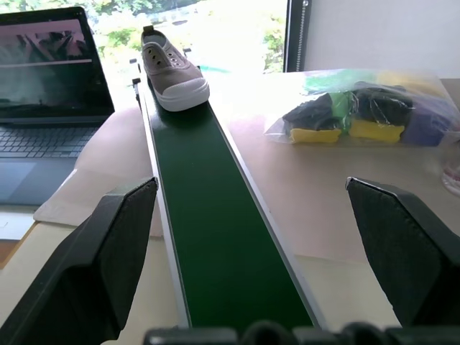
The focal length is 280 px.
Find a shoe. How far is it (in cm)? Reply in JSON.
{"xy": [181, 88], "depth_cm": 32.2}
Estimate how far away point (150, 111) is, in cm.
33.5
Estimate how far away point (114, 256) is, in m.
0.067
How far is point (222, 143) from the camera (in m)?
0.263
